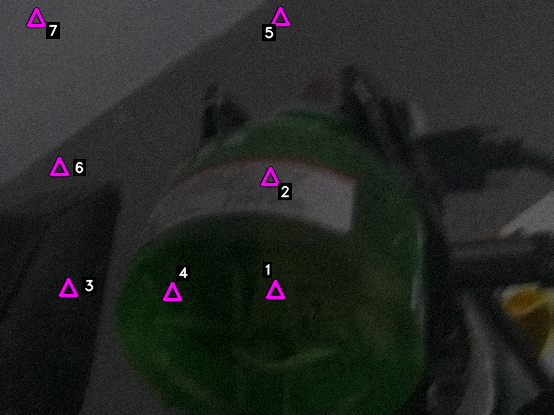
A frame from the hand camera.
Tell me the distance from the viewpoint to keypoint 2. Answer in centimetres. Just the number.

9.5

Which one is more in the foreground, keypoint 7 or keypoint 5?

keypoint 7

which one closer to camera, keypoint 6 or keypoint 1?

keypoint 1

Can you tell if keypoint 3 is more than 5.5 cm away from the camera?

Yep

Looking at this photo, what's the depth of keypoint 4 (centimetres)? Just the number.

9.4

